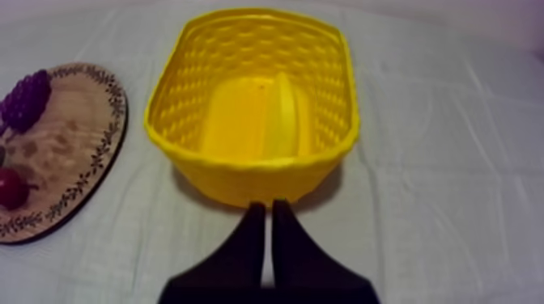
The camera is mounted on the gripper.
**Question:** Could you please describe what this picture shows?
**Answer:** A yellow basket with a long yellow object inside sits on a pale, creased covering in front of a dark gripper, with a round plate holding a purple item and a red item at the left.

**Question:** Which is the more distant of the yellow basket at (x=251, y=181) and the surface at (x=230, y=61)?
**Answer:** surface at (x=230, y=61)

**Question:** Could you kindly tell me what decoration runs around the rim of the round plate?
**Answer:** A dark, leafy-looking pattern runs around its rim.

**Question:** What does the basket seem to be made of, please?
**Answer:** It seems to be made of plastic.

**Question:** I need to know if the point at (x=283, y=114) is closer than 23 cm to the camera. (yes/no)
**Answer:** no

